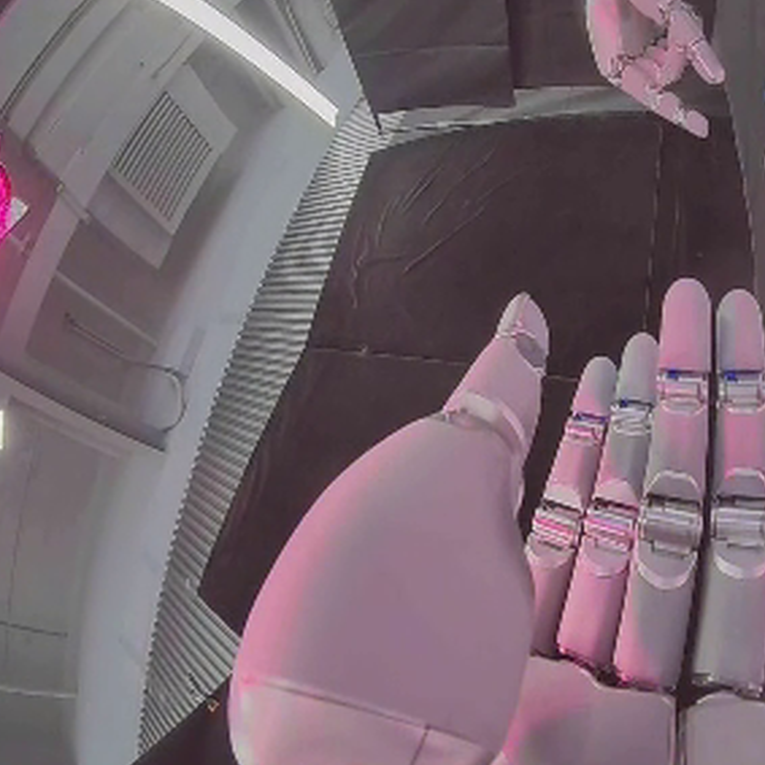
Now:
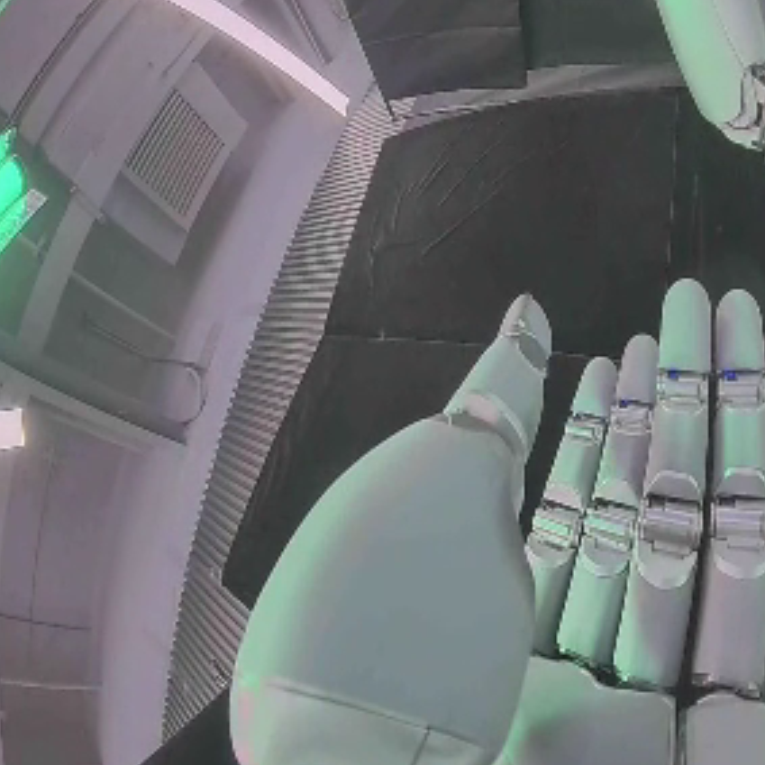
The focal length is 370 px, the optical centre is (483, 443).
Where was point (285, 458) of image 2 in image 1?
[264, 470]
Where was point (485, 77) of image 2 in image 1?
[473, 95]
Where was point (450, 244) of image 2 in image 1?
[433, 262]
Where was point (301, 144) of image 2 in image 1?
[289, 153]
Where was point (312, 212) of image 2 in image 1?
[297, 222]
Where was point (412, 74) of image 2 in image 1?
[400, 89]
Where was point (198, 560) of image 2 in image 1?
[175, 570]
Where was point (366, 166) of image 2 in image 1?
[352, 178]
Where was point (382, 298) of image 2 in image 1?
[364, 313]
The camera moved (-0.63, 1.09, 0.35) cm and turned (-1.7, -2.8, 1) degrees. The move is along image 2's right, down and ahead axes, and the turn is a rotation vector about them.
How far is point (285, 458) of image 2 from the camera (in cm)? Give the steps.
In image 1: (264, 470)
Lens distortion: too large to triangulate
Estimated depth ≈ 107.0 cm
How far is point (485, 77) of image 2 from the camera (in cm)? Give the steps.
In image 1: (473, 95)
Lens distortion: too large to triangulate
Estimated depth ≈ 105.0 cm
